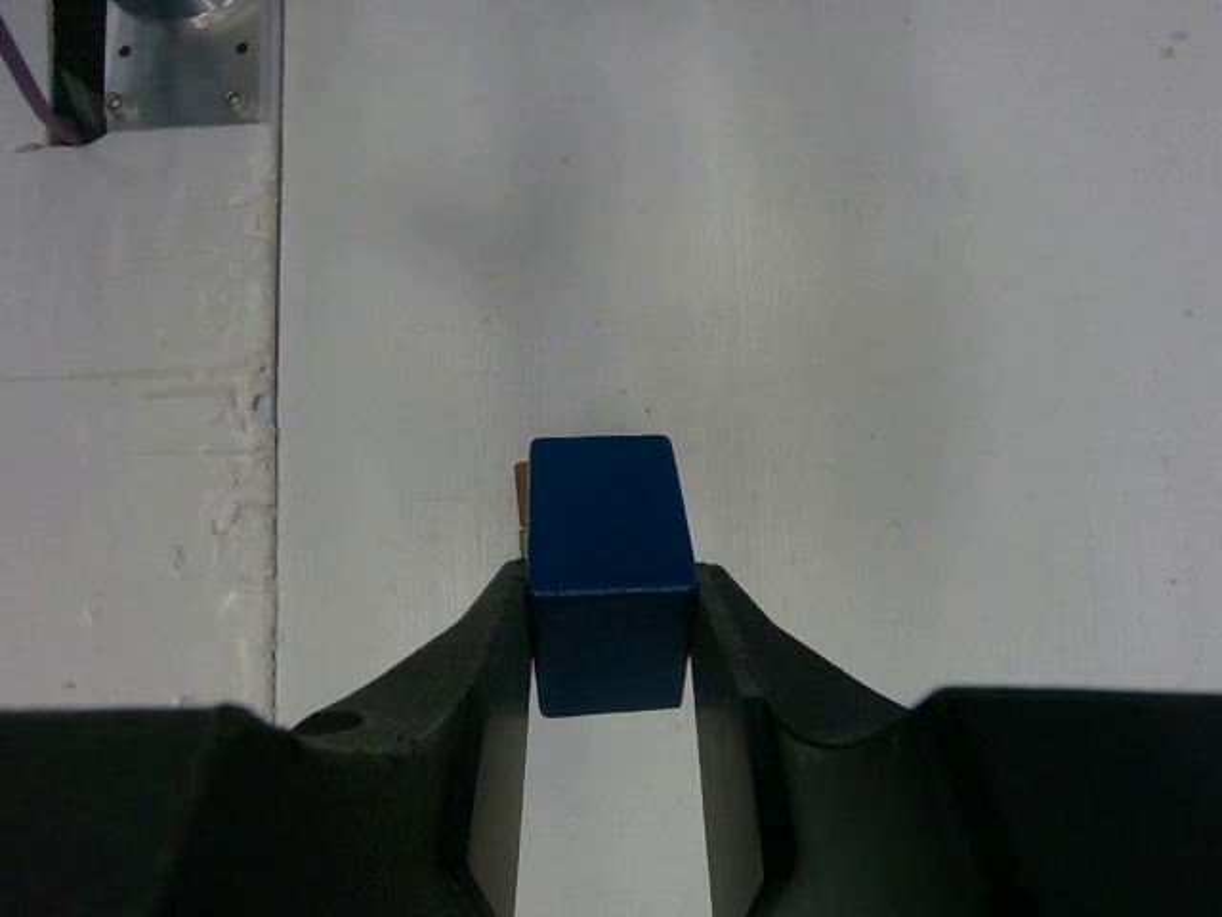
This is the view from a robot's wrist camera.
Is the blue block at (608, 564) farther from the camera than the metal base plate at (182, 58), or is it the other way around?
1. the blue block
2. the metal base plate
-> 2
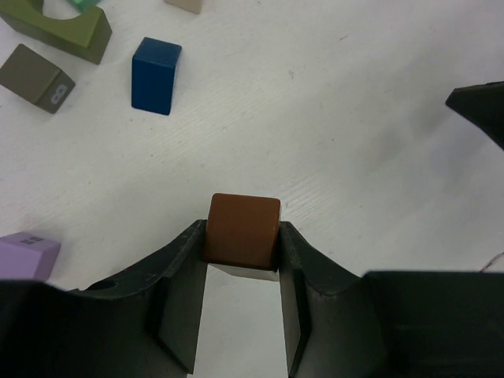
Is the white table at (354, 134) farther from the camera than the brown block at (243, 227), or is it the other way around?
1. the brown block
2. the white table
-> 2
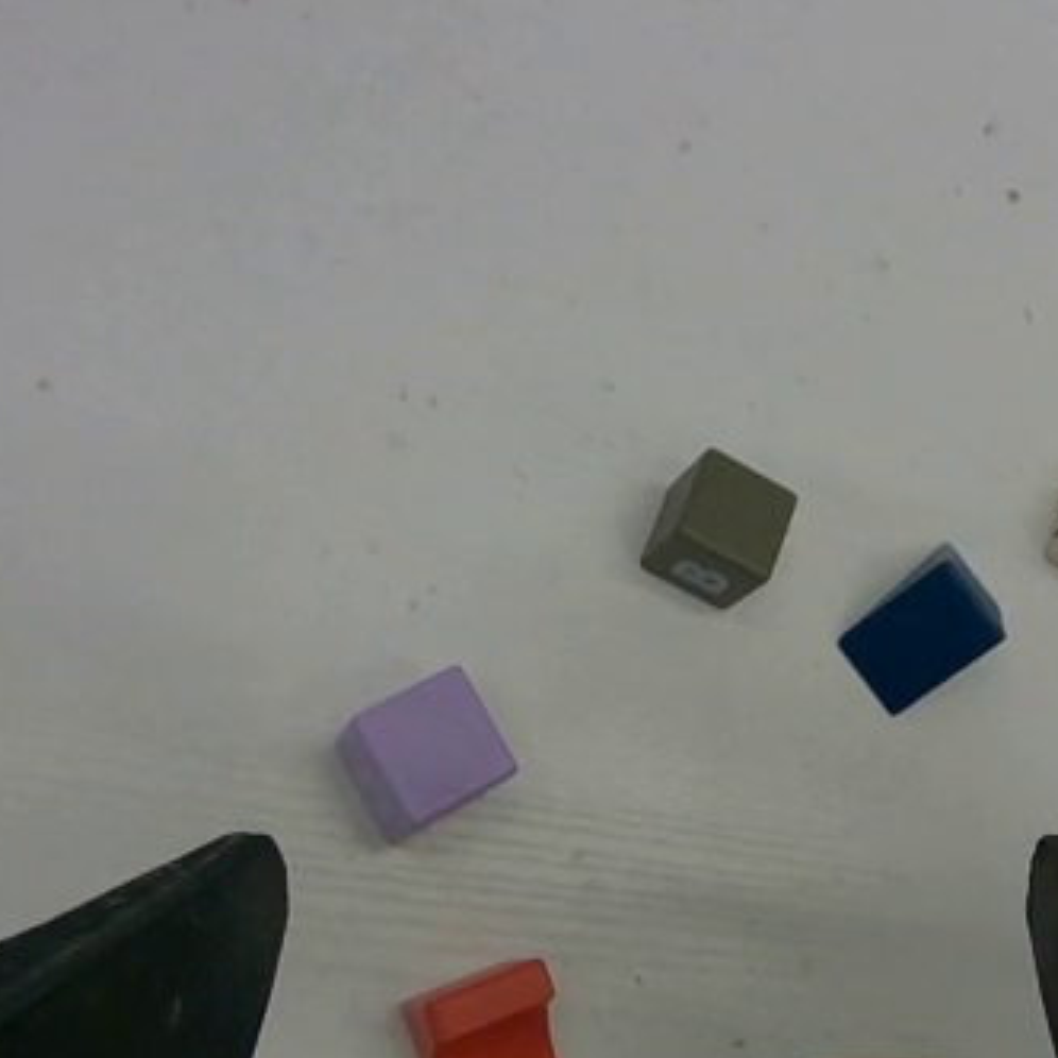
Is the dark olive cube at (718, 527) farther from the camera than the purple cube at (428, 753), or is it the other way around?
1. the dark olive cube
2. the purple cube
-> 1
